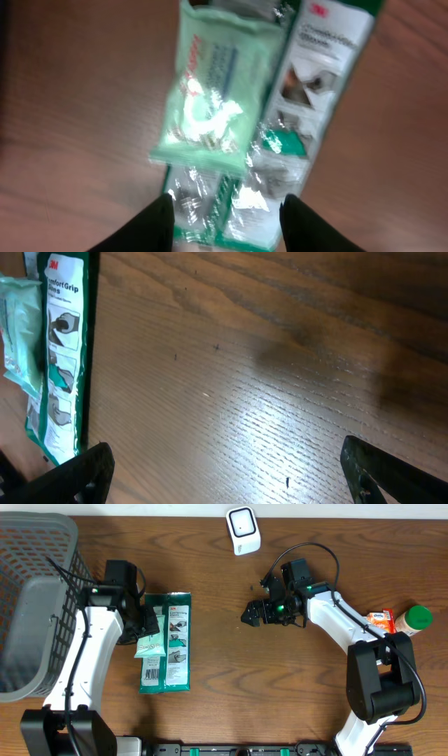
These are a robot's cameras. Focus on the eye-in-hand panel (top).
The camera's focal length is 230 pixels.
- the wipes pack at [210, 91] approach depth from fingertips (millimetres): 92
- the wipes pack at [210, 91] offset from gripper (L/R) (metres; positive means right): -0.011
